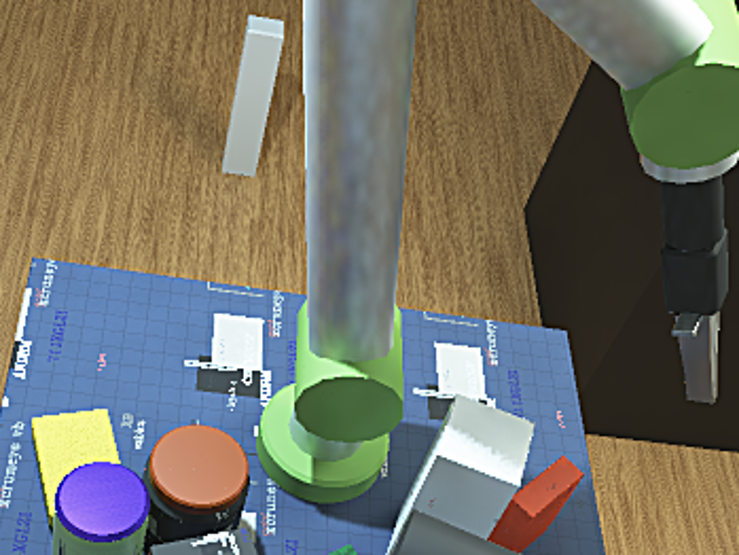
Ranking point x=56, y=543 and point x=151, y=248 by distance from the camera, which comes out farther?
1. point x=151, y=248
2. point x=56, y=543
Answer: 1. point x=151, y=248
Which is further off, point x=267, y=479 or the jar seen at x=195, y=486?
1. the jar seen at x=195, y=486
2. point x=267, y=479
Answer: 2. point x=267, y=479
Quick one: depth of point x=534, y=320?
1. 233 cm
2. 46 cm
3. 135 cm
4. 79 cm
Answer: 1. 233 cm
